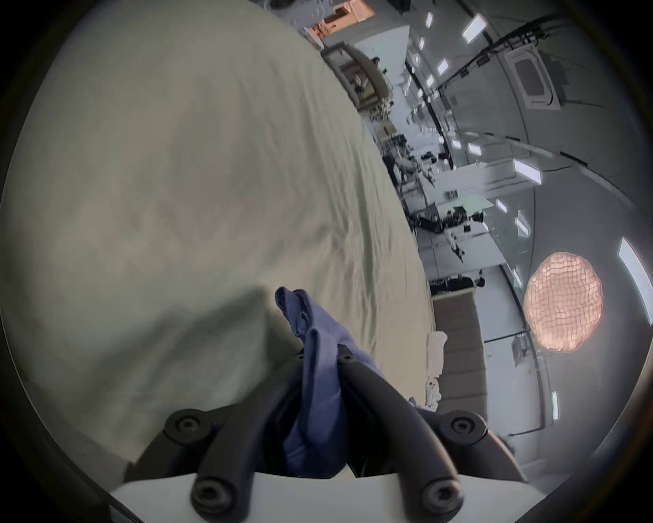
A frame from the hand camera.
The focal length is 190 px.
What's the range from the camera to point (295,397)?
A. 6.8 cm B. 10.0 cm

A. 6.8 cm

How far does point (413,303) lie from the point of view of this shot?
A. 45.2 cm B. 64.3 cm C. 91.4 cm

B. 64.3 cm

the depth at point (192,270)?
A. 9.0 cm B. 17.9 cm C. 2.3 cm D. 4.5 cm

A. 9.0 cm

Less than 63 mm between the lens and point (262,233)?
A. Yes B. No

B. No

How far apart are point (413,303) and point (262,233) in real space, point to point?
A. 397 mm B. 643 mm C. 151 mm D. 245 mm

B. 643 mm

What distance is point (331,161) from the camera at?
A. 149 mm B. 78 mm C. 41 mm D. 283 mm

D. 283 mm

